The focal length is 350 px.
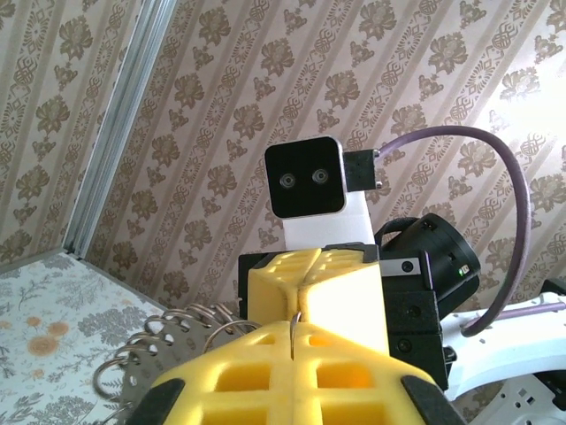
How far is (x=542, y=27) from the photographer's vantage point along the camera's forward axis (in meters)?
0.583

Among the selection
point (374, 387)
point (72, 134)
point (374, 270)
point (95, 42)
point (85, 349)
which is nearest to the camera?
point (374, 387)

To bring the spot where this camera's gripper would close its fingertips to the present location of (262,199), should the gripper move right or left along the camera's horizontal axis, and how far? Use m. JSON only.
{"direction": "left", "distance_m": 0.052}

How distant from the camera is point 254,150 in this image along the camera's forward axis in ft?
2.323

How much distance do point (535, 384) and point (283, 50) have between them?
2.108 ft

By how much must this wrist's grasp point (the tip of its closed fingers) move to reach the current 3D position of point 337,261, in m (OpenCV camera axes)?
(0.018, -0.015, 0.040)

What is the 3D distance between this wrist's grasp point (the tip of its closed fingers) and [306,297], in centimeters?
1.2

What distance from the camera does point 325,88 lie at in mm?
662

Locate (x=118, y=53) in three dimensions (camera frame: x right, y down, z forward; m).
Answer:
(-0.328, -0.311, 0.666)

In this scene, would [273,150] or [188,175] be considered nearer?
[273,150]

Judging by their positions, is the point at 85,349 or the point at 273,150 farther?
the point at 85,349

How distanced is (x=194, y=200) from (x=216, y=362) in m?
0.709

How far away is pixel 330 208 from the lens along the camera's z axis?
0.622ft

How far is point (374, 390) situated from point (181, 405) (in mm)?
33

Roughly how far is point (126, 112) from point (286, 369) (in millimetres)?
781

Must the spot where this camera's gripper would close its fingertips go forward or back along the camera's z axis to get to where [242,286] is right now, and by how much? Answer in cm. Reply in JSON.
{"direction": "forward", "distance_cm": 9.1}

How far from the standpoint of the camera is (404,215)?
679 millimetres

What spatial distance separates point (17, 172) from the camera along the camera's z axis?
23.12 inches

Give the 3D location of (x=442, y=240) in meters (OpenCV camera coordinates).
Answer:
(0.109, 0.019, 0.239)

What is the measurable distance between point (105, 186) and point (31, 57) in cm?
31.6

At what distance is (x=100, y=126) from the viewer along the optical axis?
0.721 meters

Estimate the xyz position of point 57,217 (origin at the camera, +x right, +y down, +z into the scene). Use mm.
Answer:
(-493, 9, 737)

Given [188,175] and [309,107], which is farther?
[188,175]

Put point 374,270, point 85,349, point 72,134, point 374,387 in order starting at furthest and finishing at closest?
point 72,134, point 85,349, point 374,270, point 374,387

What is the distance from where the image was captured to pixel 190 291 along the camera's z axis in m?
0.794

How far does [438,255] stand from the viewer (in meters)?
0.237

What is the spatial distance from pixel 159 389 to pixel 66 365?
0.586 metres
